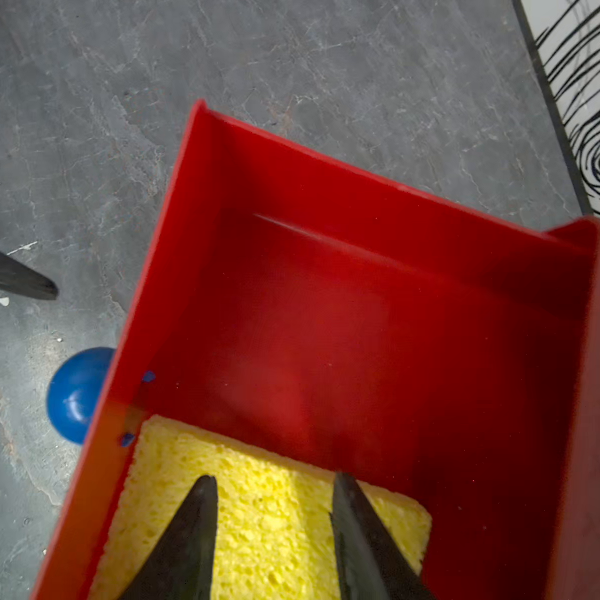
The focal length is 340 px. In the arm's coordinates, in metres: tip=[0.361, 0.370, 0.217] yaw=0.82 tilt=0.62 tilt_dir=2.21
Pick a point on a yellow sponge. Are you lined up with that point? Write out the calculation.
Yellow sponge: at (276, 540)
Going straight down, the gripper lands at: (264, 448)
Error right in the image ≈ 0.005 m
Error up in the image ≈ -0.031 m
Image right, in the arm's axes = (cos(yaw), sin(yaw)) = (cos(0.82), sin(0.82)) = (0.682, 0.731)
Image up, in the arm's axes = (-sin(yaw), cos(yaw)) = (-0.731, 0.682)
Move = error right × image right + error up × image up = 0.005 × (0.682, 0.731) + (-0.031) × (-0.731, 0.682) = (0.026, -0.017) m
Target = tip + move = (0.361, 0.370) + (0.026, -0.017) = (0.387, 0.353) m
Length of the move = √(0.026² + (-0.017)²) = 0.031 m
Lined up (within 0.02 m)? 0.031 ≥ 0.02, so no
